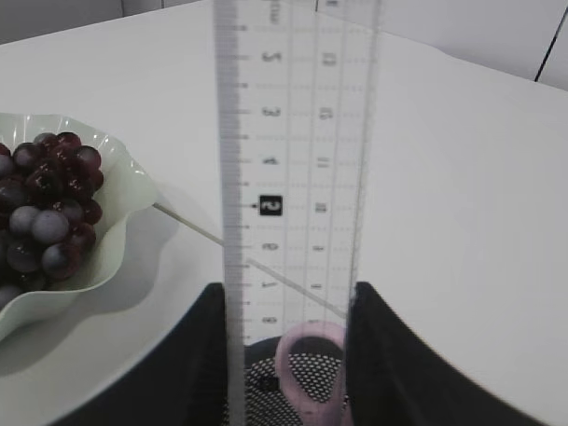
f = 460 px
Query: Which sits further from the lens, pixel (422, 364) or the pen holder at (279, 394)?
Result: The pen holder at (279, 394).
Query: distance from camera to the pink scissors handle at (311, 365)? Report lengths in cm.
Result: About 12.1 centimeters.
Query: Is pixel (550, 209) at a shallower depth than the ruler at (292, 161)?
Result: No.
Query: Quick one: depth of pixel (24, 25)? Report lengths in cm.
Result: About 96.4 centimeters.
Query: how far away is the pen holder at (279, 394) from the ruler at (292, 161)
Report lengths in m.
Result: About 0.065 meters.
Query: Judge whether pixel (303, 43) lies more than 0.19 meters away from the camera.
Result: No.
